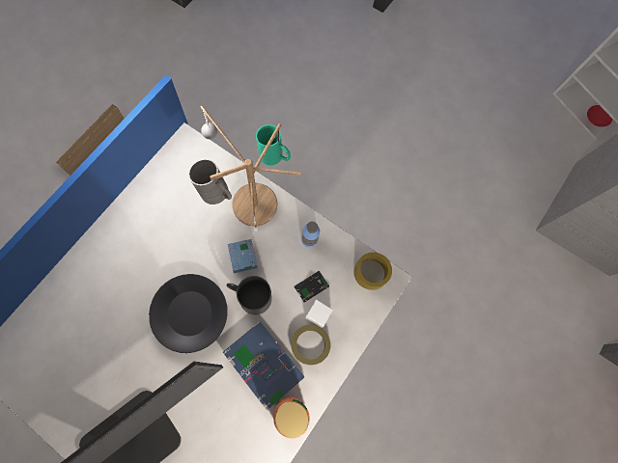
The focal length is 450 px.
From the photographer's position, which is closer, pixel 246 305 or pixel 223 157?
pixel 246 305

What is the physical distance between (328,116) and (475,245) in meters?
1.023

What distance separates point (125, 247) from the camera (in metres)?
1.264

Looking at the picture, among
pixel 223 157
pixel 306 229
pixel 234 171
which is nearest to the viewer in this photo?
pixel 234 171

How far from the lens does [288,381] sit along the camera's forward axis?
1.160 metres

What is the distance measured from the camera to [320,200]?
233.5 cm

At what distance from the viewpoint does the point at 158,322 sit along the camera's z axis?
1194 millimetres

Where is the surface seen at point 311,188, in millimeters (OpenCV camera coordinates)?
(10, -225, 2351)

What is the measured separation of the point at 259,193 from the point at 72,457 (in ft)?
2.731

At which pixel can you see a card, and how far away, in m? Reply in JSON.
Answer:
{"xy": [311, 286], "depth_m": 1.264}

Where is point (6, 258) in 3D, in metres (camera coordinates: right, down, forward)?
(-0.734, 0.064, 1.035)

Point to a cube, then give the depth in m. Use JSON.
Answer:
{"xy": [319, 313], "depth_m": 1.192}

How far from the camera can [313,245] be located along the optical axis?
1288 mm

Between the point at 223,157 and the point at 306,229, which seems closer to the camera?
the point at 306,229

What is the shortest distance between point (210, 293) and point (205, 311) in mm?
49

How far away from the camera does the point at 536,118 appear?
2.557 m

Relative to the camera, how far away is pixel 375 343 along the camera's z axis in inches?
84.03

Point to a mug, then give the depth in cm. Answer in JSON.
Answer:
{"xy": [274, 149], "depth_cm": 122.4}

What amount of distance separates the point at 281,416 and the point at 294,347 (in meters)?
0.192

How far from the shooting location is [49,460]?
1887 mm
